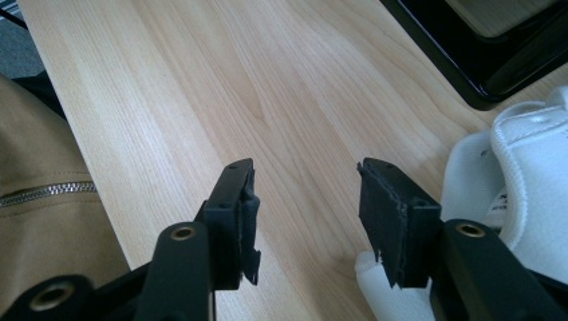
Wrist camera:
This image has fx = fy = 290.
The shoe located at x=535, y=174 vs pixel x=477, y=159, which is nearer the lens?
the shoe located at x=535, y=174
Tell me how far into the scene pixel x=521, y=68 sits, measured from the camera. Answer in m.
roughly 0.160 m
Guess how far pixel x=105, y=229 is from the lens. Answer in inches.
roughly 7.9 in
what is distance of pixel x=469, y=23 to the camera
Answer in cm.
roughly 21.1 cm
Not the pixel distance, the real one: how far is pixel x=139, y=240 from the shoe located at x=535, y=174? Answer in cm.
roughly 20.7 cm
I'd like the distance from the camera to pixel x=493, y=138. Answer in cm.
roughly 12.7 cm
